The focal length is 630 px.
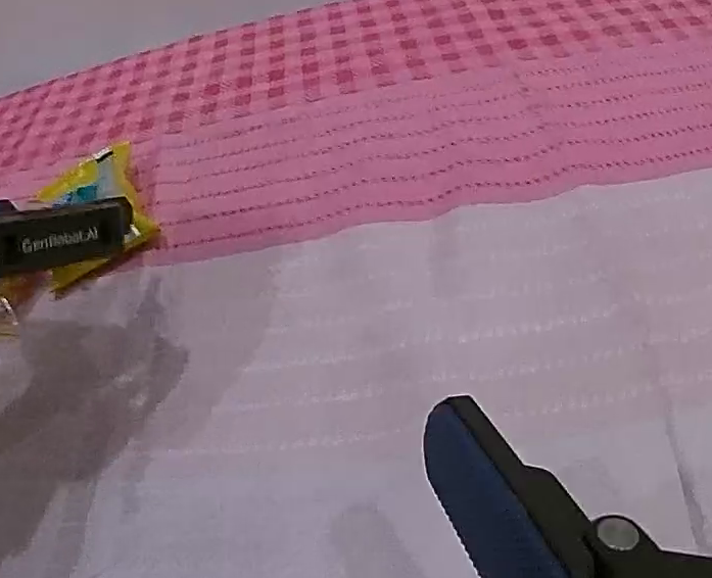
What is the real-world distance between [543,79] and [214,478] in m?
0.308

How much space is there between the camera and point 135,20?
51.8 cm

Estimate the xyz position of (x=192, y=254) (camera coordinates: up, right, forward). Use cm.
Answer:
(1.8, -8.8, 33.4)

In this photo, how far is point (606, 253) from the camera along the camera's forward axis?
0.284 meters

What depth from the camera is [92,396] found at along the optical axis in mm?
279

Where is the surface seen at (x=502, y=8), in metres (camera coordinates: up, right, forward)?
(0.212, 0.126, 0.456)

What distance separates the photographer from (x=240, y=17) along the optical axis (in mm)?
525

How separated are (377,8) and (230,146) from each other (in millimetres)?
197

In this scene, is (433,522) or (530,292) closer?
(433,522)

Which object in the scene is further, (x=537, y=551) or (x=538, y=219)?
(x=538, y=219)

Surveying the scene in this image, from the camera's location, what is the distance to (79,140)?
0.445m

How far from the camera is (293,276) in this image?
31.0 cm

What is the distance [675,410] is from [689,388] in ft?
0.038

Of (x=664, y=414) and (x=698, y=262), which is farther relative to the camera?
(x=698, y=262)

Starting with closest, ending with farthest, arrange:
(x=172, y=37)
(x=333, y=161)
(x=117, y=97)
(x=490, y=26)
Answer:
(x=333, y=161) < (x=490, y=26) < (x=117, y=97) < (x=172, y=37)

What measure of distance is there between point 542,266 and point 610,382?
0.222ft

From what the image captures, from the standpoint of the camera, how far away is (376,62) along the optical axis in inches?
17.02

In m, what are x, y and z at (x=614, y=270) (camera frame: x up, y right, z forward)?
(0.006, 0.121, 0.276)

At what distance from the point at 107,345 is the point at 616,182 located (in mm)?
276

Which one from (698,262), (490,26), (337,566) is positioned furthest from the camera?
(490,26)

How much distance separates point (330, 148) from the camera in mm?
376

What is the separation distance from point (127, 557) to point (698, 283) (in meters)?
0.269

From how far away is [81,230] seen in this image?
0.676 feet
